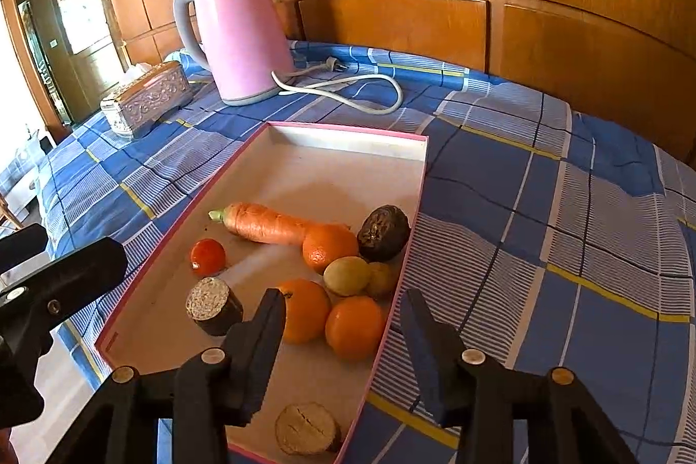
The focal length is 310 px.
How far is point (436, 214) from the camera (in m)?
0.266
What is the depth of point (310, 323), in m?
0.179
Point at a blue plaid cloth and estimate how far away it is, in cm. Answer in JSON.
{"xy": [569, 244], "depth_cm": 22.6}
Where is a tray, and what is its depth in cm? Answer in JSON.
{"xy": [316, 172], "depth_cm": 32.1}
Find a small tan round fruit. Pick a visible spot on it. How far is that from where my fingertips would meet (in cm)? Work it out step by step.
Where the fingertips would meet: pixel (344, 297), depth ~ 12.9 cm
Small tan round fruit: pixel (347, 274), depth ~ 19.1 cm
Ahead = object depth - fingertip depth = 19.1 - 12.9 = 6.2 cm
Right of the fingertips ~ 0.2 cm
Down from the fingertips ~ 0.2 cm
Distance = sqrt(ahead**2 + right**2 + down**2) = sqrt(6.2**2 + 0.2**2 + 0.2**2) = 6.2 cm
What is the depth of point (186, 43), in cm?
47.5
